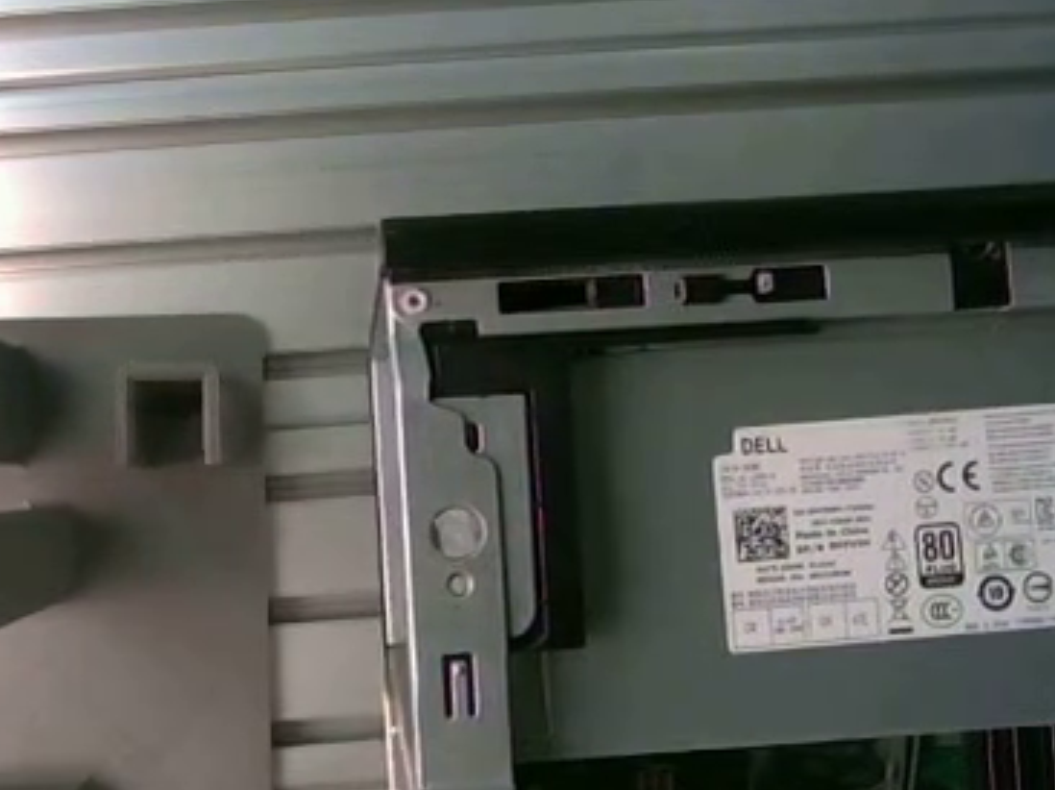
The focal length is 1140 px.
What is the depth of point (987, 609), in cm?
21.6
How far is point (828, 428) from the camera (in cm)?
21.7
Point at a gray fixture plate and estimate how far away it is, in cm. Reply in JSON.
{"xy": [128, 690], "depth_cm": 36.7}
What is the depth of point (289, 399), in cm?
37.6
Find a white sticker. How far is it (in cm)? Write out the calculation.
Pixel: (918, 526)
Opposite edges: (910, 417), (928, 635)
Apparent size = √((928 - 910)² + (635 - 417)²) = 219 px
Actual size ≈ 4.2 cm
Depth = focal length · actual size / apparent size = 1140 · 4.2 / 219 = 21.9 cm
